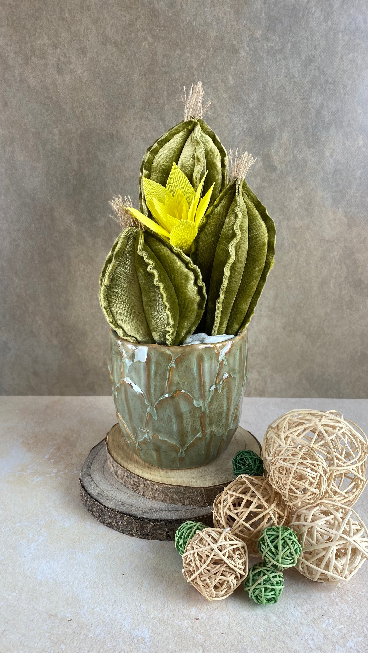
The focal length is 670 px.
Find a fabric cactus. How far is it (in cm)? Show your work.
Location: (188, 241)
Edges: (168, 345), (200, 82)
Apparent size = √((200 − 168)² + (345 − 82)²) = 265 px
True size ≈ 26.1 cm
Depth = focal length × true size / apparent size = 670 × 26.1 / 265 = 66.0 cm
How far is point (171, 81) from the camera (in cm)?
88.3
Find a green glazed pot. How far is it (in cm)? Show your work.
Location: (178, 398)
Edges: (114, 399), (242, 397)
Apparent size = √((242 − 114)² + (399 − 397)²) = 128 px
True size ≈ 12.7 cm
Depth = focal length × true size / apparent size = 670 × 12.7 / 128 = 66.5 cm
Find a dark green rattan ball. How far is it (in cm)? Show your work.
Location: (264, 583)
Edges: (258, 562), (270, 603)
Apparent size = √((270 − 258)² + (603 − 562)²) = 43 px
True size ≈ 3.6 cm
Depth = focal length × true size / apparent size = 670 × 3.6 / 43 = 56.1 cm
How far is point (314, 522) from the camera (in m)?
0.564
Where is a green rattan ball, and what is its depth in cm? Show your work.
Location: (279, 546)
Edges: (264, 528), (295, 564)
Apparent size = √((295 − 264)² + (564 − 528)²) = 48 px
True size ≈ 3.9 cm
Depth = focal length × true size / apparent size = 670 × 3.9 / 48 = 54.4 cm
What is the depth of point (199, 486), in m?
0.657
